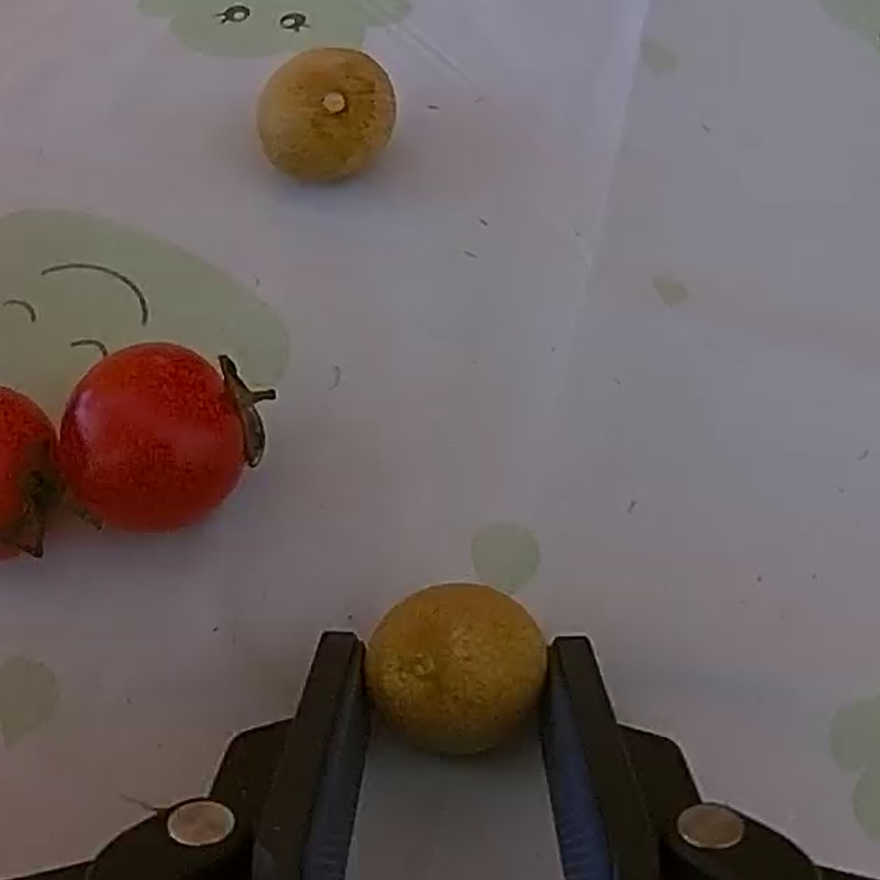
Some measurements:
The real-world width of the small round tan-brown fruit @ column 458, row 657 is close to 2.3 cm.
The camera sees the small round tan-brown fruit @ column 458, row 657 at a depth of 10.9 cm.
